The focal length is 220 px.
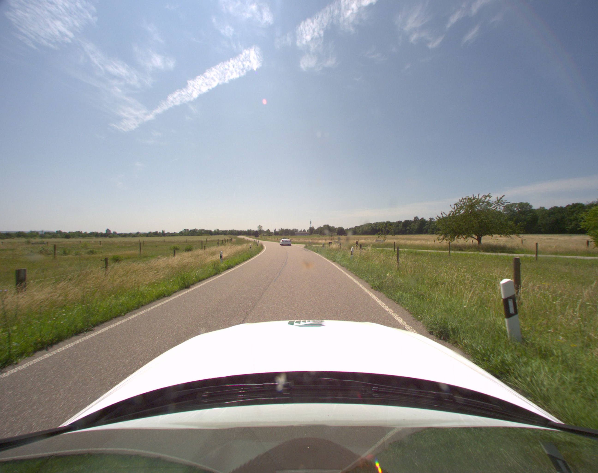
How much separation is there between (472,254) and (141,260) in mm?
35207

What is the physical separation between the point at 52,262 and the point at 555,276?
3896 centimetres

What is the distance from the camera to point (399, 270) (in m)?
10.5

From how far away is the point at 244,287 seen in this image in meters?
7.52

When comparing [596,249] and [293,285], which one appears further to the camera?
[596,249]

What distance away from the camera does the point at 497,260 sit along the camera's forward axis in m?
19.3

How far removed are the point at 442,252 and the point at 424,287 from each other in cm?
2091

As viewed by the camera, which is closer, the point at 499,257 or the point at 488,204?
the point at 499,257

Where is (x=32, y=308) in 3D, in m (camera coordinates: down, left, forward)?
(1.58, 5.96, 4.93)

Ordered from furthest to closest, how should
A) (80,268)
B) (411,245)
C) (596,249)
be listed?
(411,245), (596,249), (80,268)

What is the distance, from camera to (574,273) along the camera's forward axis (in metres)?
11.9

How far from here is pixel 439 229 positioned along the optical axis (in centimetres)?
2943

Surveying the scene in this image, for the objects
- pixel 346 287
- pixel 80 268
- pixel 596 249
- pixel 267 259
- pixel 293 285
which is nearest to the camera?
pixel 346 287

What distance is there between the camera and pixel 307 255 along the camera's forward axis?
2012 cm

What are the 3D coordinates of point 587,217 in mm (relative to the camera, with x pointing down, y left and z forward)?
(-1714, -27502, 21683)

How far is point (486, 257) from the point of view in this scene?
67.2 feet

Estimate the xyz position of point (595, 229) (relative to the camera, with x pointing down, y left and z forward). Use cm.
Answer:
(-52, -2750, 2105)

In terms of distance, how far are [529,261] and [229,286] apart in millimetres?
22646

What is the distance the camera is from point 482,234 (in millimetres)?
25646

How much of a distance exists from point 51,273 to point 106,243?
6980cm

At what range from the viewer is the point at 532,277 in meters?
9.80

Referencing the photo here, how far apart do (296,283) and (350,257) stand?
637cm

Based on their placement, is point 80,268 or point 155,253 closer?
point 80,268
